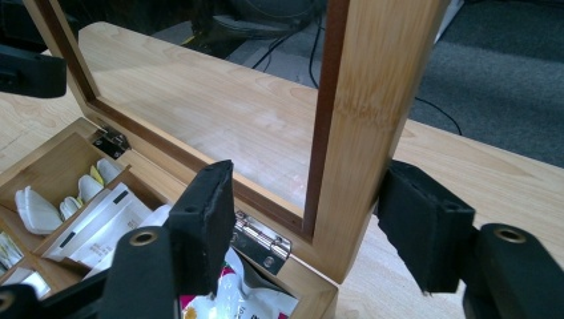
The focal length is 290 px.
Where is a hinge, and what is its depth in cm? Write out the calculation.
Pixel: (112, 142)
Endpoints: (105, 153), (119, 133)
Size in the image = sqrt((119 - 105)^2 + (153 - 133)^2) = 24 px
Physical size: about 1.7 cm
Depth = focal length * physical size / size in the image = 290 * 1.7 / 24 = 20.5 cm
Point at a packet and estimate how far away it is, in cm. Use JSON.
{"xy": [244, 302], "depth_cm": 14.3}
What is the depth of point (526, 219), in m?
0.209
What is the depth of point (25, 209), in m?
0.191
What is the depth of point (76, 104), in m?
0.360
